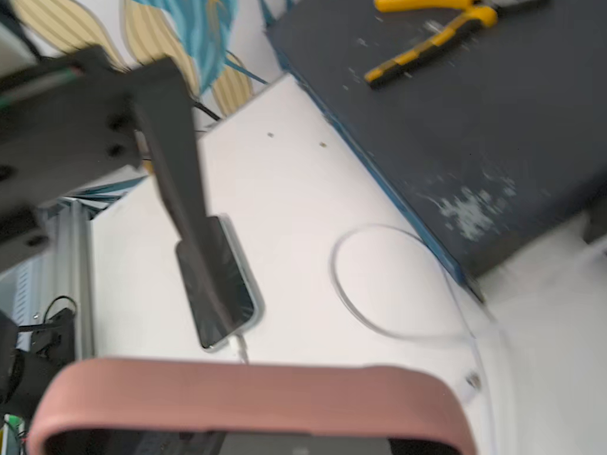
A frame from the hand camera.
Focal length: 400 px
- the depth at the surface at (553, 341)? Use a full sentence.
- The range from the camera to the surface at (553, 341) is 314 mm.
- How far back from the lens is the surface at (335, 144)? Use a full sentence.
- The distance from the camera to the surface at (335, 144) is 482 mm.
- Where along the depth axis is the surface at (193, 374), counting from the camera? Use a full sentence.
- The distance between the lens and the surface at (193, 374) is 61 mm.
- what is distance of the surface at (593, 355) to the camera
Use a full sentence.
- The surface at (593, 355) is at a depth of 304 mm.
